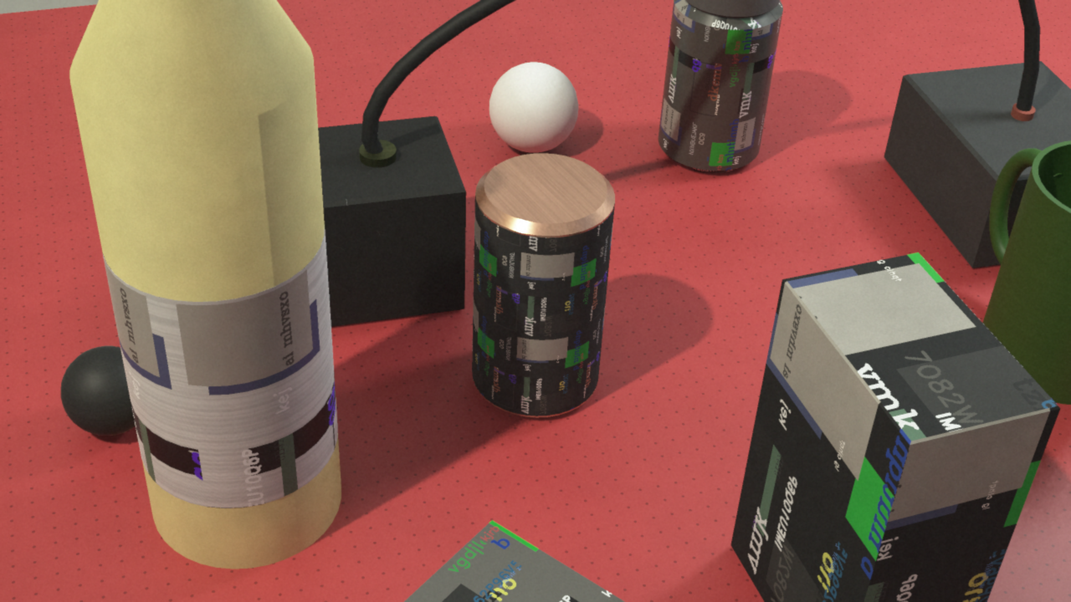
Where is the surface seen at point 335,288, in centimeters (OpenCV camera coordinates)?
(-10.6, -0.6, 74.9)

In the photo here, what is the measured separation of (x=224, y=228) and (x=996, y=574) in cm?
33.0

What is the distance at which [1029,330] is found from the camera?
729mm

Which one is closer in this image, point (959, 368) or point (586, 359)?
point (959, 368)

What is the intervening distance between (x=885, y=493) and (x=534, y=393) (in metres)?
0.23

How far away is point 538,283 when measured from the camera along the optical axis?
2.160ft

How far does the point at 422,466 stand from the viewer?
0.69 m

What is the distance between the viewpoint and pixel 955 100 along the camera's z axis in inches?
33.68

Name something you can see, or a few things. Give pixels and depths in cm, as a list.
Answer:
- ball [98, 392]: 66.7 cm
- can [540, 283]: 65.8 cm

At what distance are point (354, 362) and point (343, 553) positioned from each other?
0.13 m

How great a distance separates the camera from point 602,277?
2.225 ft

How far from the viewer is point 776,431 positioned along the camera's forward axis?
58.8 cm

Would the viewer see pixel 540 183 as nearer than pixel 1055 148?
Yes

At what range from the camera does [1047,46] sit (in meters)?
1.05

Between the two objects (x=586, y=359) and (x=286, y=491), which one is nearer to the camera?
(x=286, y=491)

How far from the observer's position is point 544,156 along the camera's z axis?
684mm

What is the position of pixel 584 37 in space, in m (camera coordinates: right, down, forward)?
(0.036, -0.192, 1.030)

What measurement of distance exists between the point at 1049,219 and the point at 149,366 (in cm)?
43.2
